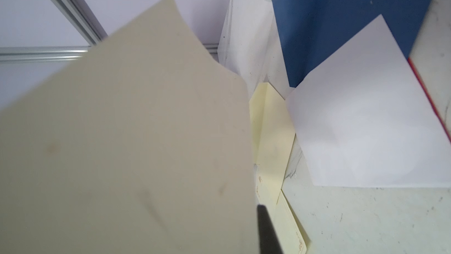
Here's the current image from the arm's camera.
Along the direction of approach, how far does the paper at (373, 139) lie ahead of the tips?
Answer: Around 0.081 m.
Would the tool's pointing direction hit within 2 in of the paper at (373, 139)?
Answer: No.
